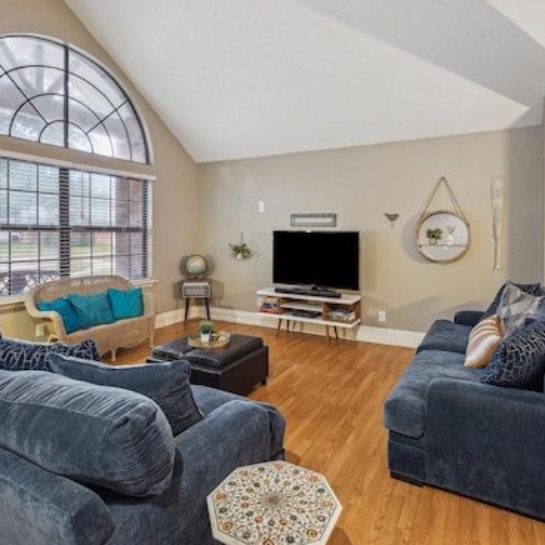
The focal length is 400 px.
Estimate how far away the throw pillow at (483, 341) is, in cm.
249.9
